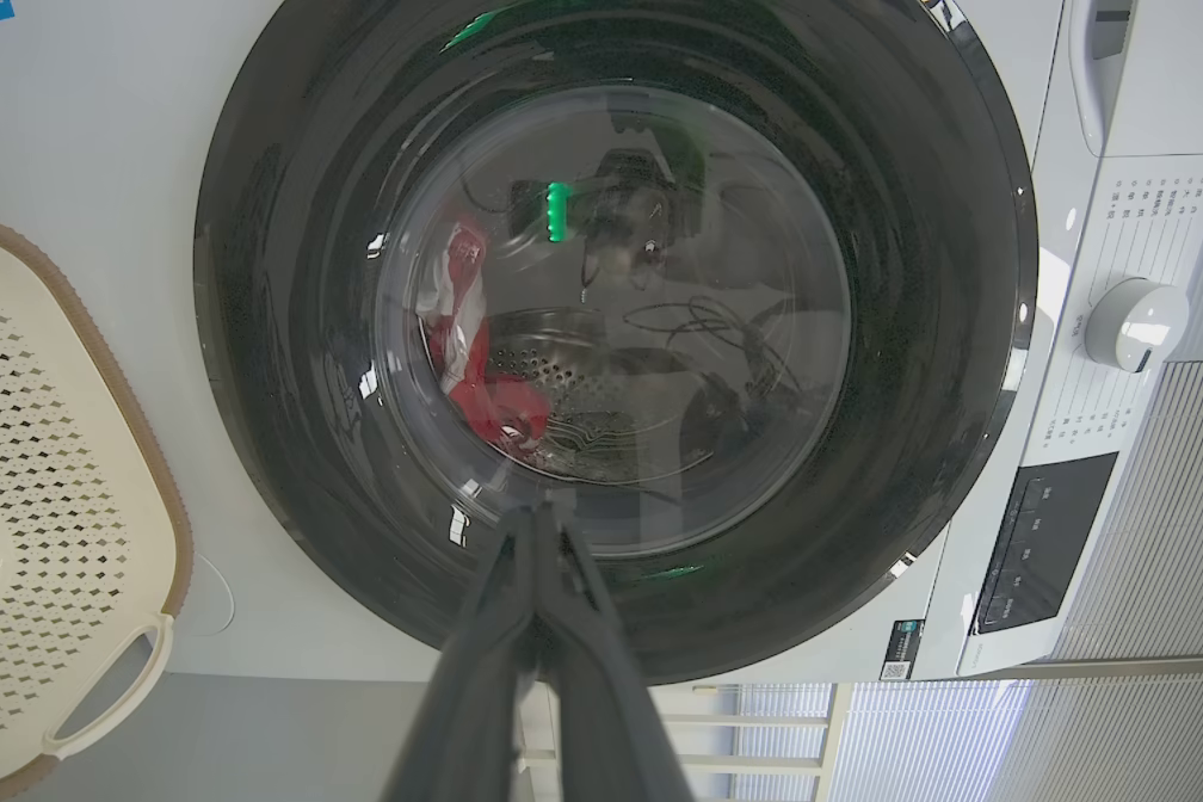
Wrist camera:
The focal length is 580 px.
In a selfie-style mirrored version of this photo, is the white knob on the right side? no
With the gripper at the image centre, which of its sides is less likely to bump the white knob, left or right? left
